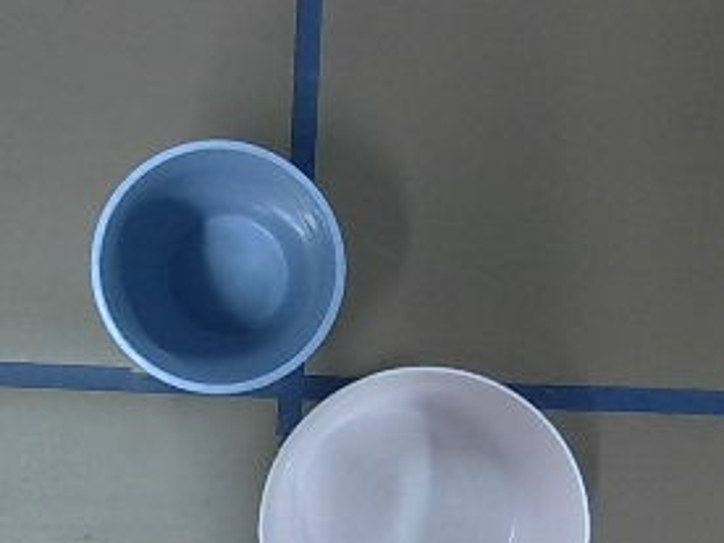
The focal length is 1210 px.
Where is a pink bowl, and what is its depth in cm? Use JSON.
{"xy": [423, 528], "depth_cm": 48.3}
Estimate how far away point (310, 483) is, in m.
0.483
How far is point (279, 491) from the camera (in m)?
0.477
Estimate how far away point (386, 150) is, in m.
0.475
